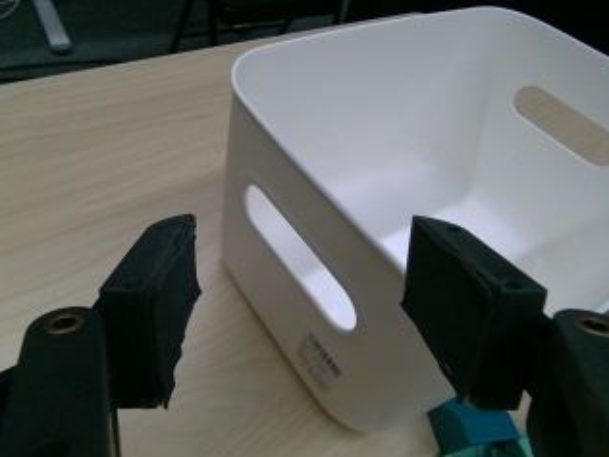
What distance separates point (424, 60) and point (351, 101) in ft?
0.223

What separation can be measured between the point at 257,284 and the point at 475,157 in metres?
0.241

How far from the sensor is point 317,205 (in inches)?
6.37

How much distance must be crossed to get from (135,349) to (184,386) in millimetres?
188

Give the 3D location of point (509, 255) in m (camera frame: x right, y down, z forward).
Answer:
(0.169, 0.022, 0.362)

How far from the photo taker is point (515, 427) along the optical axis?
265 millimetres

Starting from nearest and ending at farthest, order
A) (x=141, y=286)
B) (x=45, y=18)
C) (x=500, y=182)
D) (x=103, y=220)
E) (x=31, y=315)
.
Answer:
1. (x=141, y=286)
2. (x=31, y=315)
3. (x=103, y=220)
4. (x=500, y=182)
5. (x=45, y=18)

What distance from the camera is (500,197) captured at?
0.376 metres

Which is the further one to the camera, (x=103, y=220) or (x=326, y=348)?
(x=103, y=220)

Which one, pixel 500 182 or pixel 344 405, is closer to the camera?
pixel 344 405

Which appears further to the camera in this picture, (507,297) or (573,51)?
(573,51)

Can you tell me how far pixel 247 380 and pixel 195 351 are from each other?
0.037 metres

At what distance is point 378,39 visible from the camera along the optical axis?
0.863 ft

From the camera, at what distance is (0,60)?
1.356 metres

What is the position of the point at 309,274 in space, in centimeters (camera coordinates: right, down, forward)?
(0.3, 3.3, 30.4)

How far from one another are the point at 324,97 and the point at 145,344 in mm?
228

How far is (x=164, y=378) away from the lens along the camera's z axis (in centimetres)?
7.4

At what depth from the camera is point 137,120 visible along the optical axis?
37.3 centimetres

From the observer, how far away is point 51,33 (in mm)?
1455

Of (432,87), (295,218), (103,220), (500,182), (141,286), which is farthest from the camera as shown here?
(500,182)

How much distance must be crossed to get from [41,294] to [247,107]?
18.7 centimetres

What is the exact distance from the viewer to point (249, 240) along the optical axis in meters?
0.229

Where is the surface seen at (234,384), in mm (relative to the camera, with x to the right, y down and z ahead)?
(-43, 94, 248)
